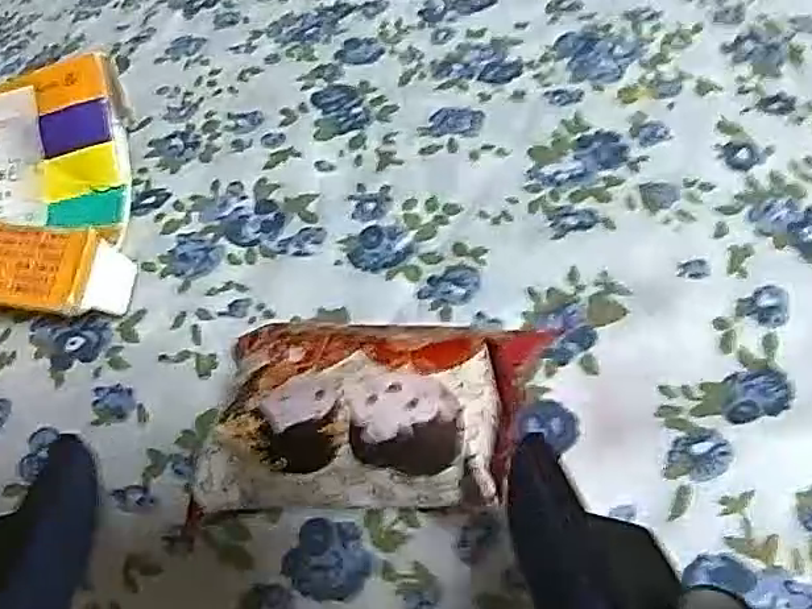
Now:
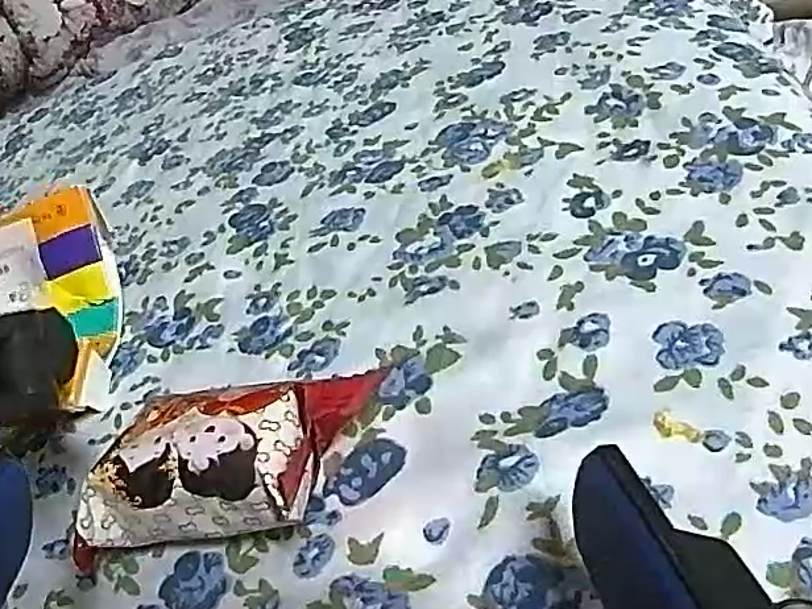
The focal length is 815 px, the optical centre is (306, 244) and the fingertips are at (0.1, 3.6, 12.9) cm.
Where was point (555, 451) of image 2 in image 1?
[749, 441]
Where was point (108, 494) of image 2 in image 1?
[240, 453]
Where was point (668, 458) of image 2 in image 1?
out of view
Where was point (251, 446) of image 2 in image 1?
[453, 416]
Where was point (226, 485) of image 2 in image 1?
[410, 460]
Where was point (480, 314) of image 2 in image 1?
[642, 264]
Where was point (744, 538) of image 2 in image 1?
out of view
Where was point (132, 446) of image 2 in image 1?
[279, 396]
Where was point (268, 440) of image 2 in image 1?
[472, 410]
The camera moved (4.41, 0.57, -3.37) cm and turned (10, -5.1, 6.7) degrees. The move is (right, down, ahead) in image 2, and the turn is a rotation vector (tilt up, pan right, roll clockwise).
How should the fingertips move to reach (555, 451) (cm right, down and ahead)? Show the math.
In image 1: (749, 441)
Lens distortion: too large to triangulate
Estimated depth ~ 14.1 cm
Right of the camera ~ 4.6 cm
Down from the camera ~ 3.8 cm
From the fingertips = (right, down, depth) - fingertips = (4.6, 3.8, 14.1) - (0.1, 3.6, 12.9) = (4.5, 0.2, 1.2) cm
Is that point where the fingertips would close? maybe
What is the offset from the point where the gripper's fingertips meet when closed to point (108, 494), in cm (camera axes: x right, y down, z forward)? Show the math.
In image 1: (240, 453)
Lens distortion: large, but it has little effect on this depth
Corrected for the turn = (240, 453) rotated by (-10, 5.1, -6.7) degrees = (346, 615)
Shift in x = 346 - 108 = 238 px
Pixels from centre = 346 - 306 = 40 px
Depth = (focal length * move right - pixels from centre * move ahead) / shift = (815 * 4.41 - 40 * (-3.37)) / 238 = (3594.15 - (-134.8)) / 238 = 3728.95 / 238 = 15.7 cm
Right of the camera ~ -4.0 cm
Down from the camera ~ 5.1 cm
From the fingertips = (right, down, depth) - fingertips = (-4.0, 5.1, 15.7) - (0.1, 3.6, 12.9) = (-4.1, 1.5, 2.8) cm
Is that point where the fingertips would close? no
